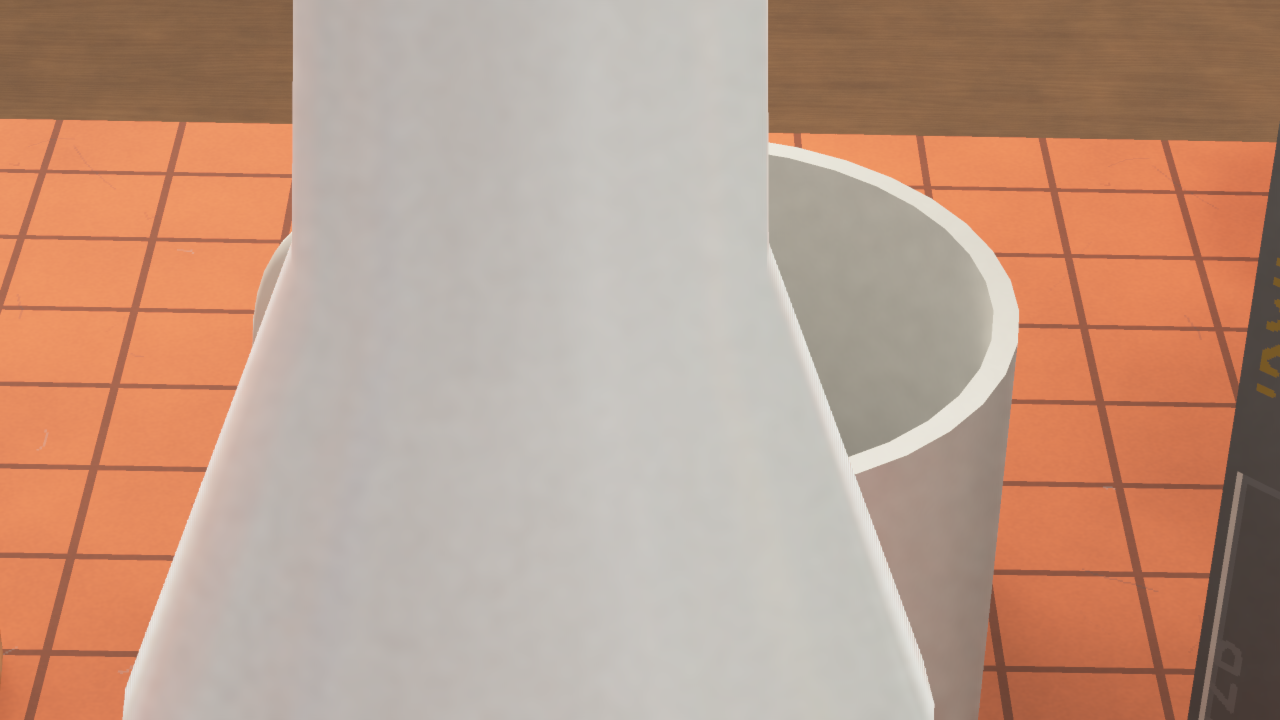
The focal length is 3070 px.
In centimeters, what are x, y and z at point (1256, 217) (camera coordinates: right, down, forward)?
(11.2, -2.6, 55.9)

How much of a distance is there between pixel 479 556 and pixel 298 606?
14 mm

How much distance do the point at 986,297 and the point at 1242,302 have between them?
0.18 meters

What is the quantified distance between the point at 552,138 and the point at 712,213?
0.54 inches

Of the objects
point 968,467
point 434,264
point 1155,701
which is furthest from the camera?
point 1155,701

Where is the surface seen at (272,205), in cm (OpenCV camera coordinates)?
(-6.7, -2.8, 55.6)

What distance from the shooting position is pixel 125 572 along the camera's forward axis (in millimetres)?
464

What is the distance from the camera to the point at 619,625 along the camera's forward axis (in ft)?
0.65

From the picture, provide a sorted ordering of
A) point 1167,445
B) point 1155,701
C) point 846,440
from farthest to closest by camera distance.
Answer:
point 1167,445 → point 1155,701 → point 846,440

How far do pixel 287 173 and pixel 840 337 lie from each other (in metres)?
0.19

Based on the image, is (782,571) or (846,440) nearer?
(782,571)

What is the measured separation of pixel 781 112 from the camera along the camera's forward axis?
6.103ft

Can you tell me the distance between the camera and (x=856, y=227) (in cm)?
38.7

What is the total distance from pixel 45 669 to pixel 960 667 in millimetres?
148

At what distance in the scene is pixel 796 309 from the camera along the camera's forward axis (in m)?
0.40

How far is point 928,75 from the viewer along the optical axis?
6.246 ft

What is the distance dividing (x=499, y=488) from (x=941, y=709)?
0.18m

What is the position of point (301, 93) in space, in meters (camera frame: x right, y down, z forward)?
(-0.021, -0.017, 0.193)

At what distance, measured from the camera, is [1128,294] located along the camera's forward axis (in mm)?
536

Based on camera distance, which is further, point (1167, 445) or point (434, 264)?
point (1167, 445)

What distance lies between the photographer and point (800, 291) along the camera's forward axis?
39.7 cm

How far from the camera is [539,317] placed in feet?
0.62
